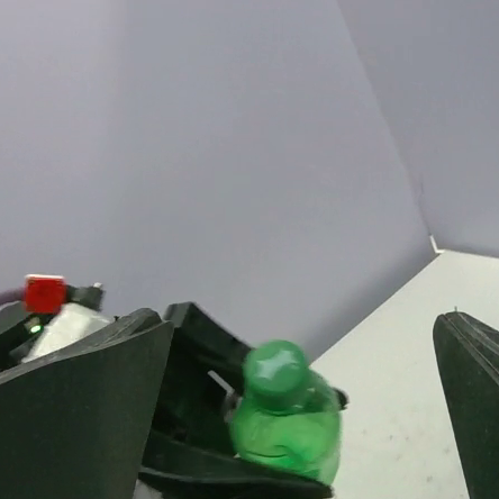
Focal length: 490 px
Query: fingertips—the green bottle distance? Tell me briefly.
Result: 113 mm away.
